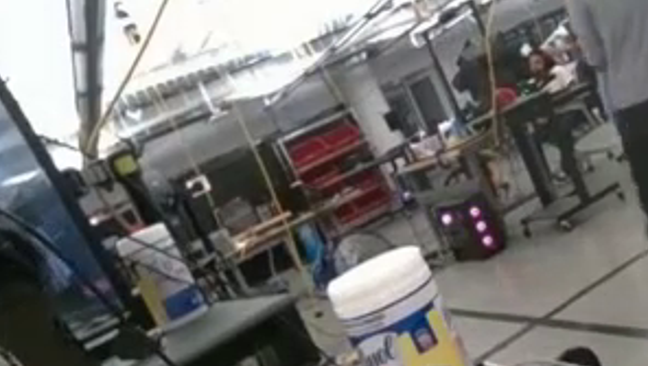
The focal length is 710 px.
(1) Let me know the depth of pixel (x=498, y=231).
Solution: Approx. 4.9 m
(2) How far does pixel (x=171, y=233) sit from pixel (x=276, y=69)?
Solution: Approx. 3.7 m
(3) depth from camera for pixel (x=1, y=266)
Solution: Approx. 0.6 m
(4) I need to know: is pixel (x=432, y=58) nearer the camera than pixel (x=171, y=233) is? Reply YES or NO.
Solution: NO
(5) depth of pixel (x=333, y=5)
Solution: Approx. 5.1 m
